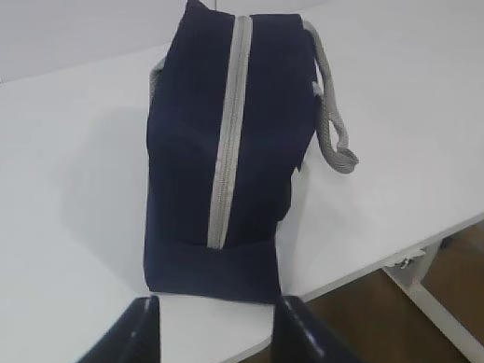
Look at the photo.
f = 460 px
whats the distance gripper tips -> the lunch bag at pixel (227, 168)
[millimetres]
224
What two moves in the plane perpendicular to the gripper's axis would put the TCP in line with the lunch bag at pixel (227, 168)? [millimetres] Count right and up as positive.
10, -20
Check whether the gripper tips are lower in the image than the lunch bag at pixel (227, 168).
yes
